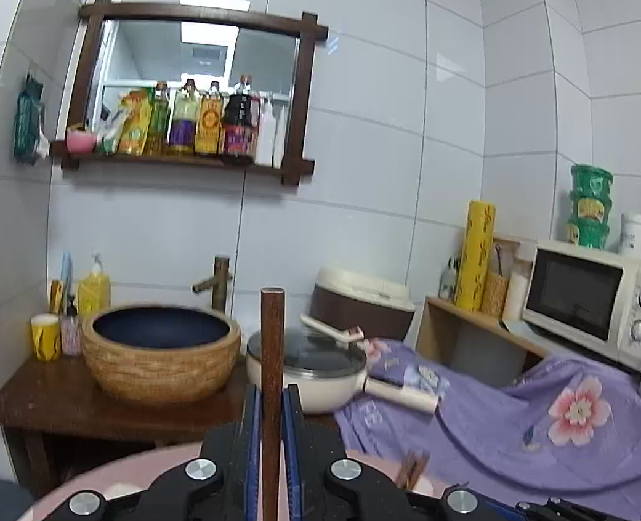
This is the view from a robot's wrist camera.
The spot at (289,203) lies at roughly 115.0 centimetres from the camera.
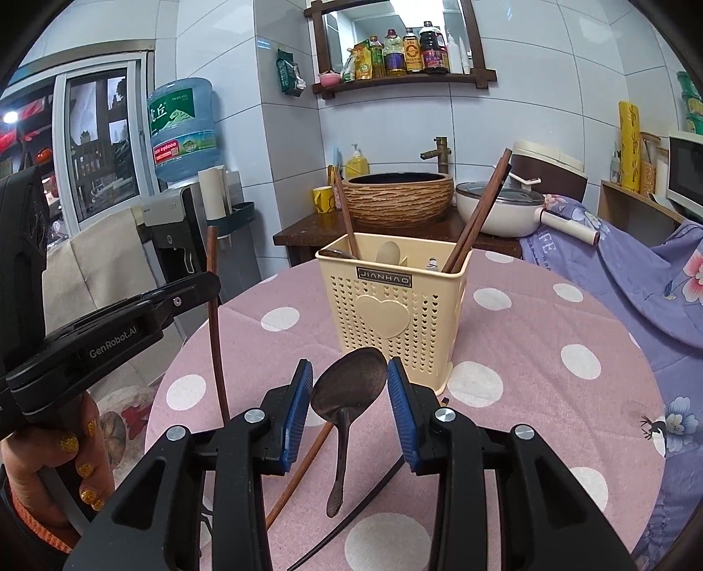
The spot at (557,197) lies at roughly 63.2 centimetres from the camera.
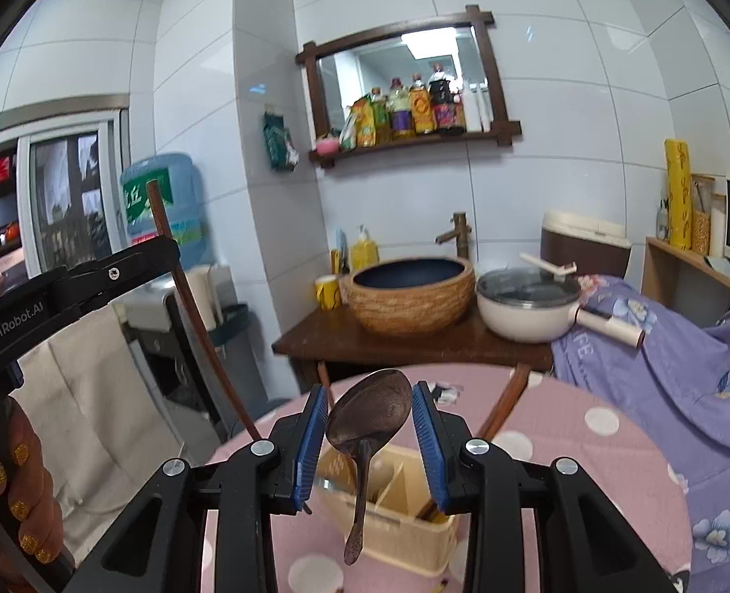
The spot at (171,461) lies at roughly 6.3 centimetres from the camera.
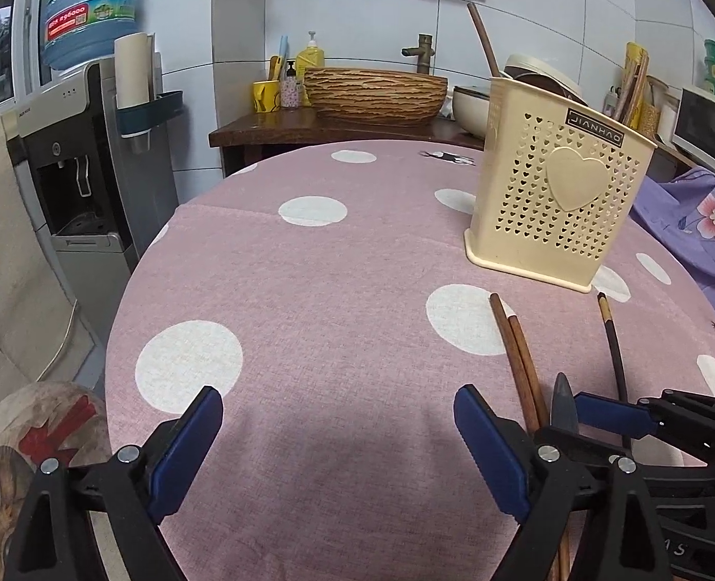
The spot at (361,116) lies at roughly 66.5 centimetres from the camera.
